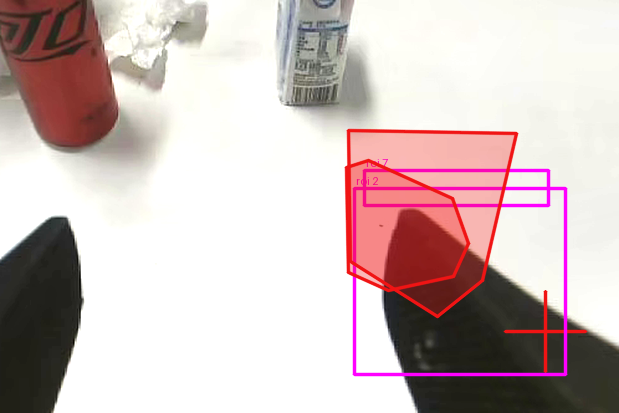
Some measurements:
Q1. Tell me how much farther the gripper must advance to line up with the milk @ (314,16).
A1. around 25.0 cm

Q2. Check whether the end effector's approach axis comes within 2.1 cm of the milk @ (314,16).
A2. no

